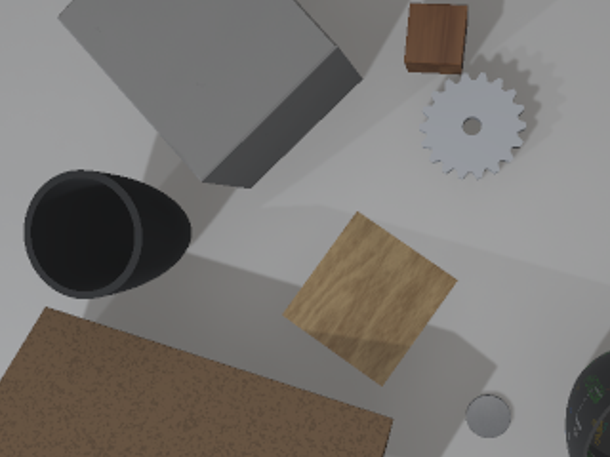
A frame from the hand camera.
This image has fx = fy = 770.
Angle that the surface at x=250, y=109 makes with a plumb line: 90°
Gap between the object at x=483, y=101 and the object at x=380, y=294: 3 cm
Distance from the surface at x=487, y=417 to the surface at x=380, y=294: 7 cm
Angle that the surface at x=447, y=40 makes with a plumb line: 90°
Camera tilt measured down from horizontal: 78°
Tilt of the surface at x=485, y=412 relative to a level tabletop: 0°
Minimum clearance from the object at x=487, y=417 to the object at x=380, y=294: 4 cm
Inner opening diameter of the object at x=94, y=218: 4 cm
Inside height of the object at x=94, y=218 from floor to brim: 7 cm
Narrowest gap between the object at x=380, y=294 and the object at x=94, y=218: 5 cm
